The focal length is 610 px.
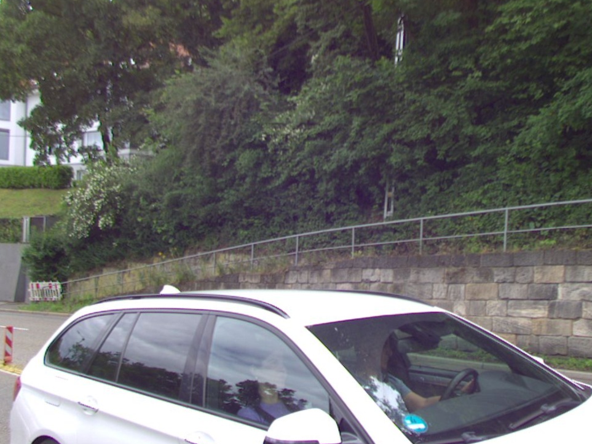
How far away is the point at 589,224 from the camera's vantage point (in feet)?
38.6

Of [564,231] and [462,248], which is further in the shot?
[462,248]

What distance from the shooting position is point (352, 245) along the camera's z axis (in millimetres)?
16440

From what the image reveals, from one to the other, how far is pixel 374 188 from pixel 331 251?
2.24m

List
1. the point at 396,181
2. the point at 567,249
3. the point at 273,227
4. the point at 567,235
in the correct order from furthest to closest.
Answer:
the point at 273,227
the point at 396,181
the point at 567,235
the point at 567,249

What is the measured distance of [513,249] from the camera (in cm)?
1131

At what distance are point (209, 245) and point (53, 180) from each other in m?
26.0

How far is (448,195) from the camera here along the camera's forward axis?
14301 mm

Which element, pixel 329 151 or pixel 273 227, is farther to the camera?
pixel 273 227

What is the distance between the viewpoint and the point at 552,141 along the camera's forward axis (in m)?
12.3

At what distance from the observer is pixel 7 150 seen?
57820 millimetres

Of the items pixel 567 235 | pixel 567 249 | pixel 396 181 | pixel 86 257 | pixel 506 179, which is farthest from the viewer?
pixel 86 257

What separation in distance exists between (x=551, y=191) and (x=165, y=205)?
1389 centimetres

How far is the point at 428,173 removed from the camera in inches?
582

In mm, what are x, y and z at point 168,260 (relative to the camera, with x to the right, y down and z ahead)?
(-4839, 1453, 23543)

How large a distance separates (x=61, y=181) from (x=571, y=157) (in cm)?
3807

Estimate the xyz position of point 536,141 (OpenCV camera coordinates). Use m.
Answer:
(4.88, -1.58, 12.36)

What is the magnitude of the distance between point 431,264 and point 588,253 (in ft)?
10.3

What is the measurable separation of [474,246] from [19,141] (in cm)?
4955

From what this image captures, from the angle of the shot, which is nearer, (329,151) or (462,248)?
(462,248)

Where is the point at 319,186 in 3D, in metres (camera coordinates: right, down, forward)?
(0.67, -0.93, 16.81)

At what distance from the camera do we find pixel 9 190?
46.7 metres

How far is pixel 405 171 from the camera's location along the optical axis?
14928mm
